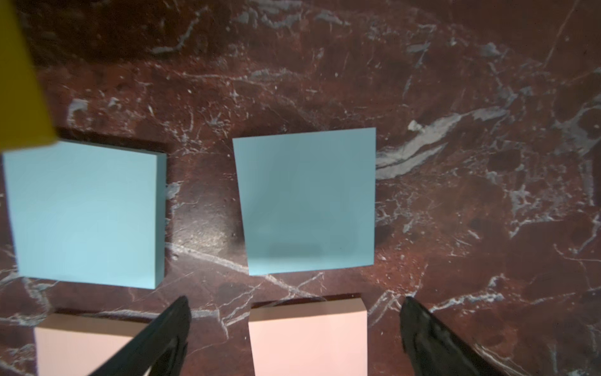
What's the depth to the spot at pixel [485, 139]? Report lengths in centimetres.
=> About 13.4 cm from the camera.
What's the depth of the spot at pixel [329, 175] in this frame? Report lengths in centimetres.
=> Its depth is about 12.1 cm.
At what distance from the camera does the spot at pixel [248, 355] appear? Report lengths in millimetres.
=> Around 156 mm.
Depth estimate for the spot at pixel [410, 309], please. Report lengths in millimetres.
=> Depth: 91 mm.
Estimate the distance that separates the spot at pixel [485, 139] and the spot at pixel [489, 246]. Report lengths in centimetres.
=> ~6.8 cm
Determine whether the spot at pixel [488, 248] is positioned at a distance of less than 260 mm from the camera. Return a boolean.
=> True
